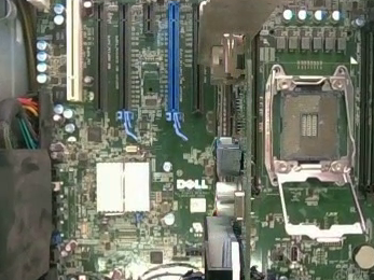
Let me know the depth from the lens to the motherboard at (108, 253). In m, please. Depth: 0.361 m.
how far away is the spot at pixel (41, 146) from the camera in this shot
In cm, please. I'd say 34.1 cm.
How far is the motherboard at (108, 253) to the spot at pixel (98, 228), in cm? Just about 2.3 cm.
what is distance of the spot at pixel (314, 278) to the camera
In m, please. Roughly 0.359 m.
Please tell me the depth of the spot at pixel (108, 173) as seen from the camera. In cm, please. The depth is 35.8 cm.
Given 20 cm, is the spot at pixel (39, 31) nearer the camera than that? No.
